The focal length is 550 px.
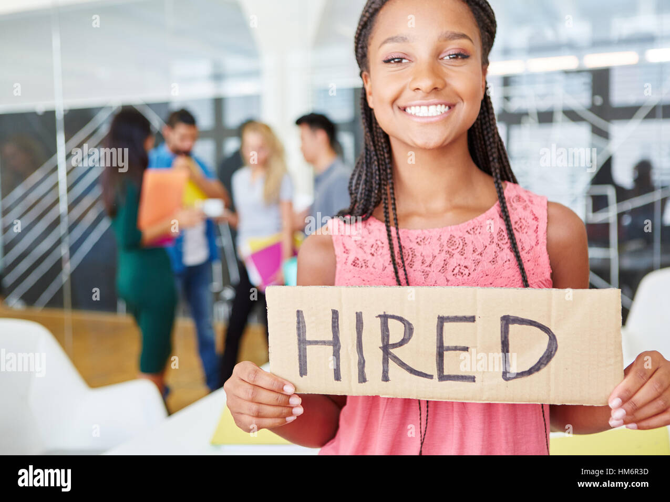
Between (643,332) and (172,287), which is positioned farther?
(172,287)

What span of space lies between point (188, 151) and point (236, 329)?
1.23 meters

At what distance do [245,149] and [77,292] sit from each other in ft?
5.79

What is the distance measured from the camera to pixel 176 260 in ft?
10.5

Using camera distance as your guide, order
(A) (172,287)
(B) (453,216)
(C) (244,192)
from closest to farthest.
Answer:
(B) (453,216)
(A) (172,287)
(C) (244,192)

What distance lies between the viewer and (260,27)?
12.3 ft

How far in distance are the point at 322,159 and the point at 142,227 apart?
1.03 meters

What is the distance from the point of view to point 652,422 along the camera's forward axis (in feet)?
2.21

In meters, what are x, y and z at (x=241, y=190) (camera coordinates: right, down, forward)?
(-0.56, -0.36, 3.26)

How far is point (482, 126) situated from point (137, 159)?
2.10m

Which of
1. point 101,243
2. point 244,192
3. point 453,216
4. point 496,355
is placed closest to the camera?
point 496,355

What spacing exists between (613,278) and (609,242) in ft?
0.72

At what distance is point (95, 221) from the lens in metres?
3.95

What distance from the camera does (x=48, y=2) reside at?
3.79 meters

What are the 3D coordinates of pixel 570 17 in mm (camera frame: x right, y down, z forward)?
(1358, -1347, 3159)

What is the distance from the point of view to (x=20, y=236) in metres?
4.07

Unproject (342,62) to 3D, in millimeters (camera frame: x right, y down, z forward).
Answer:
(52, -1262, 3654)

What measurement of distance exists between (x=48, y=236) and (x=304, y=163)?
78.7 inches

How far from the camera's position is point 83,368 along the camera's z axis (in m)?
3.76

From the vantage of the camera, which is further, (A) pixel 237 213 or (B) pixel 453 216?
(A) pixel 237 213

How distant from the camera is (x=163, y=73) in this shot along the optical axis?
3734mm

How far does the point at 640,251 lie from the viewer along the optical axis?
3.27 m
